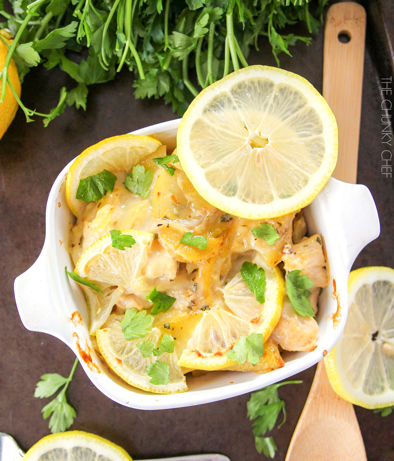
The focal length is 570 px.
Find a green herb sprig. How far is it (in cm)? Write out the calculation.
Location: (59, 402)
Edges: (54, 373), (59, 431)
Size in the image = √((59 − 54)² + (431 − 373)²) = 58 px
Actual size ≈ 3.0 cm
Depth = focal length × actual size ÷ size in the image = 570 × 3.0 ÷ 58 = 29.5 cm
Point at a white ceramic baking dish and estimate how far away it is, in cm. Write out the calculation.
Location: (67, 297)
Edges: (22, 319), (376, 236)
Size in the image = √((376 − 22)² + (319 − 236)²) = 364 px
Actual size ≈ 15.2 cm
Depth = focal length × actual size ÷ size in the image = 570 × 15.2 ÷ 364 = 23.8 cm
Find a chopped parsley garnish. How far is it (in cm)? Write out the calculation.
Location: (266, 416)
Edges: (261, 452), (272, 384)
Size in the image = √((272 − 261)² + (452 − 384)²) = 69 px
Actual size ≈ 3.5 cm
Depth = focal length × actual size ÷ size in the image = 570 × 3.5 ÷ 69 = 28.9 cm
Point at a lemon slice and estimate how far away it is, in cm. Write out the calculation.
Location: (258, 143)
Edges: (178, 151), (336, 134)
Size in the image = √((336 − 178)² + (151 − 134)²) = 159 px
Actual size ≈ 6.6 cm
Depth = focal length × actual size ÷ size in the image = 570 × 6.6 ÷ 159 = 23.7 cm
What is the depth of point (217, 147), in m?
0.238
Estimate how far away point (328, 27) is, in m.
0.290
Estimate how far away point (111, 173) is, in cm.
25.1
